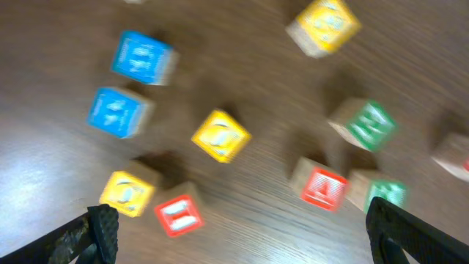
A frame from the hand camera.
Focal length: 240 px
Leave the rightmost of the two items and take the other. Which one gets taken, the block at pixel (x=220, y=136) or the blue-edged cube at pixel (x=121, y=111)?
The blue-edged cube
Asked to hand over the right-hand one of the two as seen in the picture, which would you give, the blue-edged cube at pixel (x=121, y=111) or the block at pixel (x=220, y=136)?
The block
